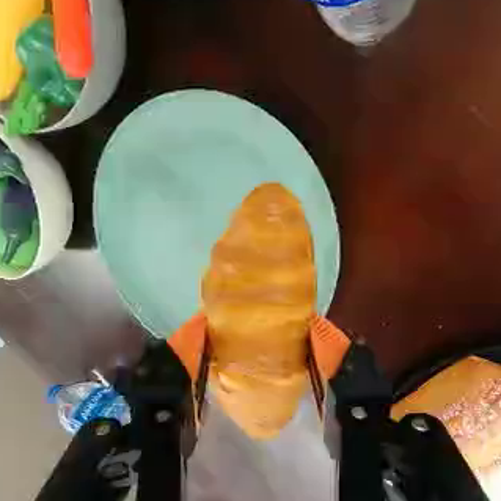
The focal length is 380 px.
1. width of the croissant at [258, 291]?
It's about 48 millimetres across.
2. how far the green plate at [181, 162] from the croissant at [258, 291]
My estimate is 214 millimetres.
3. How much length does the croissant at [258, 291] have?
126 millimetres or so.
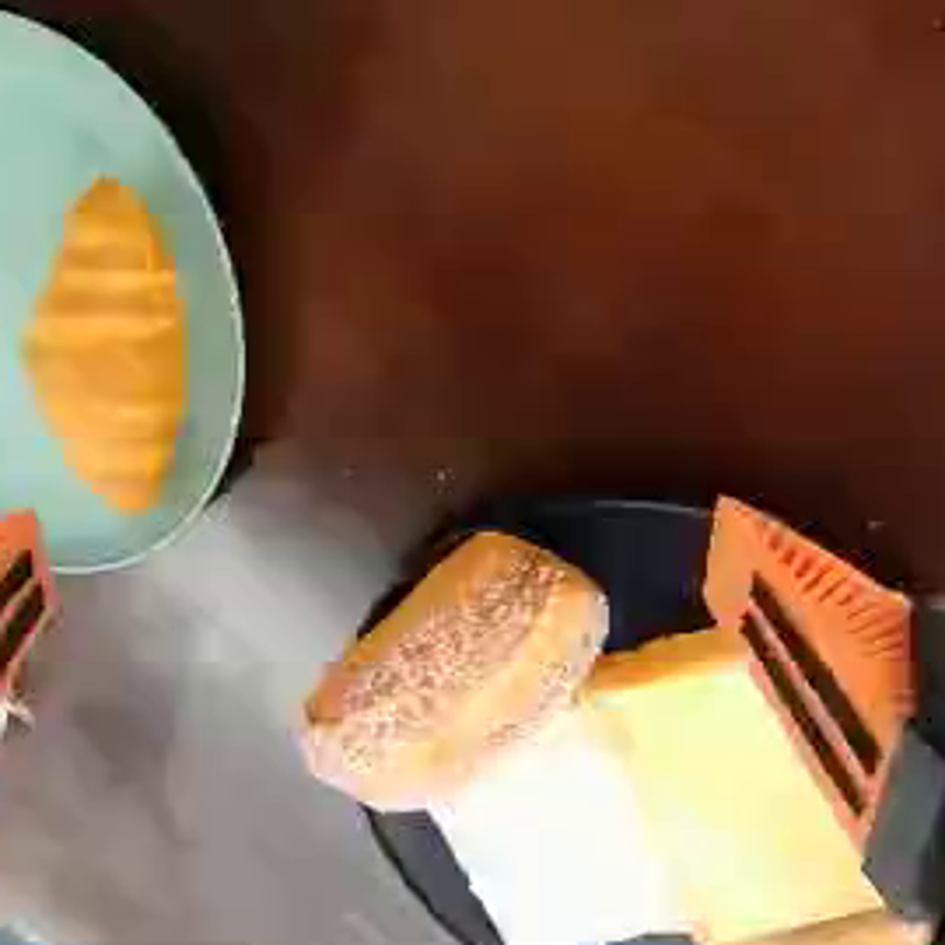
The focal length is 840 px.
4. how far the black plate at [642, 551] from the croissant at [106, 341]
My estimate is 217 millimetres.
